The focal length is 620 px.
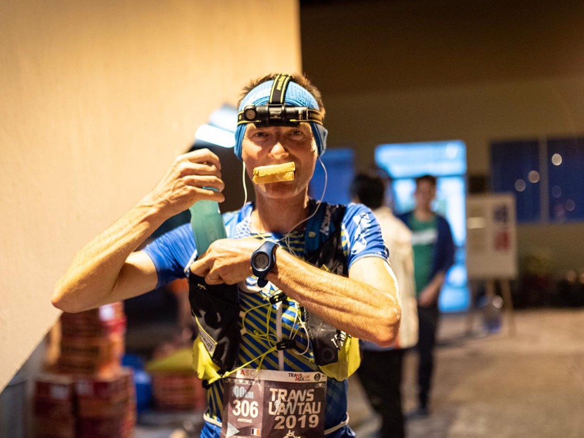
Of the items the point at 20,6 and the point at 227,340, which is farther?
the point at 20,6

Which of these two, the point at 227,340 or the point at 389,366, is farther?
the point at 389,366

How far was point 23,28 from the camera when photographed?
199cm

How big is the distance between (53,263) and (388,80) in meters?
4.27

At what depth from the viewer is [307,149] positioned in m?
1.72

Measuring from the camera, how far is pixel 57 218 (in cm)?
216

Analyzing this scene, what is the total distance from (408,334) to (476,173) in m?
8.25

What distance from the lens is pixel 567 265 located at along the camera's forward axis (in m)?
7.74

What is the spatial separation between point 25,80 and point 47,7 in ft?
0.93

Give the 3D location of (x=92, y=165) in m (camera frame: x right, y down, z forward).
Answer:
(-0.77, -0.21, 2.38)

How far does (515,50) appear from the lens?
3855mm

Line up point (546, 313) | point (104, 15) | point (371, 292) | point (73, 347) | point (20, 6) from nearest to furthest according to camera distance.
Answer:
point (371, 292) < point (20, 6) < point (104, 15) < point (73, 347) < point (546, 313)

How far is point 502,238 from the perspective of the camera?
8705mm

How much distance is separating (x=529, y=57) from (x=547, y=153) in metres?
1.61

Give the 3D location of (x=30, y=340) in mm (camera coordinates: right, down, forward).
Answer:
(-865, 401, 2037)

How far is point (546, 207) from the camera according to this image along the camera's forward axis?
10437mm

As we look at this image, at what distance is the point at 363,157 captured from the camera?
11.9m

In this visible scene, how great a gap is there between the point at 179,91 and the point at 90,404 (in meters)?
2.52

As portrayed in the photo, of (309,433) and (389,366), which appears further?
(389,366)

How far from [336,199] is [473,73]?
6.49m

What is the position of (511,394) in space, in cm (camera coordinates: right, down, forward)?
(199, 159, 567)

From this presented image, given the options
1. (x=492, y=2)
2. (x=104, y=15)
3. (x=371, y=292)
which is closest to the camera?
(x=371, y=292)

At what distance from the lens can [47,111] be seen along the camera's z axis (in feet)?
6.90
